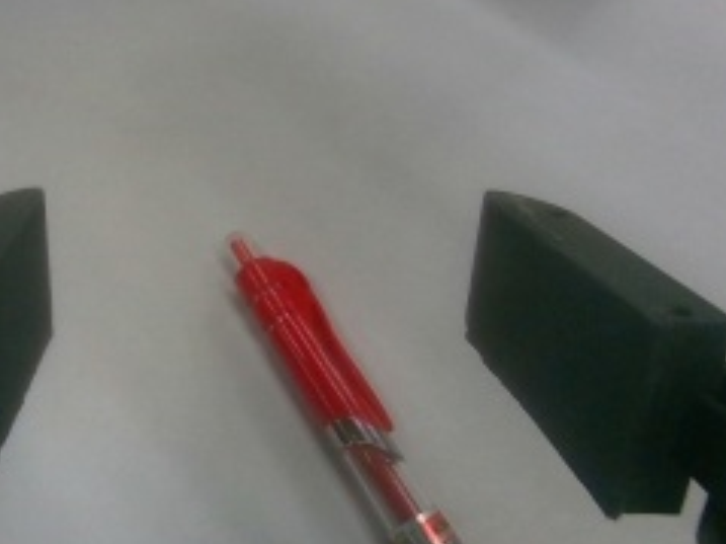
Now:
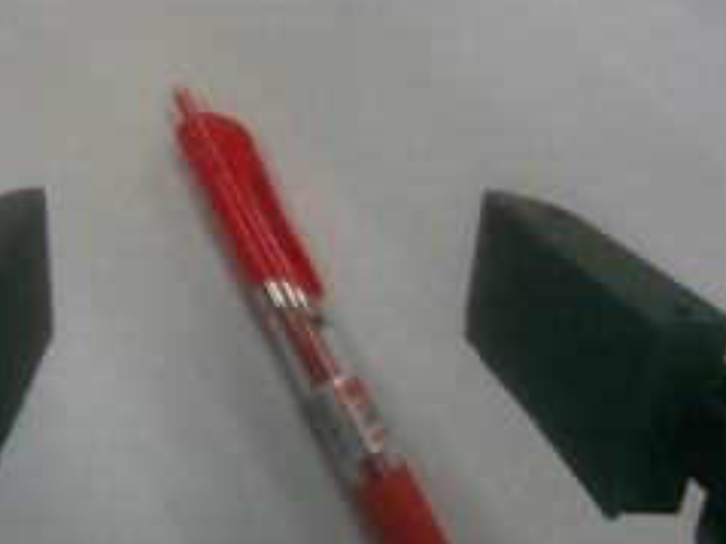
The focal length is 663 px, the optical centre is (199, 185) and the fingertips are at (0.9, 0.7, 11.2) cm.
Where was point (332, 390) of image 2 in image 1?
[417, 527]
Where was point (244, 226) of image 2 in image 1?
[310, 366]
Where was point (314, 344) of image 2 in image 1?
[391, 480]
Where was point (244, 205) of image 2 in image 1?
[308, 344]
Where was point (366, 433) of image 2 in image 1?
out of view
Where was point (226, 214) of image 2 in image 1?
[291, 355]
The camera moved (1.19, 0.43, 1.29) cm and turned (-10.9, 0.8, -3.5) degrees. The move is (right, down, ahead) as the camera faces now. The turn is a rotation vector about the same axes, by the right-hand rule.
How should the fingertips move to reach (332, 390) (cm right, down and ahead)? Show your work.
In image 1: (417, 527)
Lens distortion: small
Without the rotation = (417, 527) rotated by (10.9, -0.8, 3.5) degrees = (375, 390)
Parallax in x = 375 - 332 = 43 px
Pixels from centre = 375 - 199 = 176 px
Depth = (focal length * move right - pixels from centre * move ahead) / parallax = (663 * 1.19 - 176 * 1.29) / 43 = (788.97 - 227.04) / 43 = 561.93 / 43 = 13.1 cm
Right of the camera = (x - centre x) * depth / focal length = (332 - 199) * 13.1 / 663 = 2.6 cm
Down from the camera = (y - centre y) * depth / focal length = (390 - 185) * 13.1 / 663 = 4.1 cm
Offset = (right, down, depth) - fingertips = (2.6, 4.1, 13.1) - (0.9, 0.7, 11.2) = (1.7, 3.4, 1.9) cm
Between the fingers? no
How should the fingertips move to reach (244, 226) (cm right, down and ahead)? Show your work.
In image 1: (310, 366)
Lens distortion: small
Without the rotation = (310, 366) rotated by (10.9, -0.8, 3.5) degrees = (290, 241)
Parallax in x = 290 - 244 = 46 px
Pixels from centre = 290 - 199 = 91 px
Depth = (focal length * move right - pixels from centre * move ahead) / parallax = (663 * 1.19 - 91 * 1.29) / 46 = (788.97 - 117.39) / 46 = 671.58 / 46 = 14.6 cm
Right of the camera = (x - centre x) * depth / focal length = (244 - 199) * 14.6 / 663 = 1.0 cm
Down from the camera = (y - centre y) * depth / focal length = (226 - 185) * 14.6 / 663 = 0.9 cm
Offset = (right, down, depth) - fingertips = (1.0, 0.9, 14.6) - (0.9, 0.7, 11.2) = (0.1, 0.2, 3.4) cm
Between the fingers? no
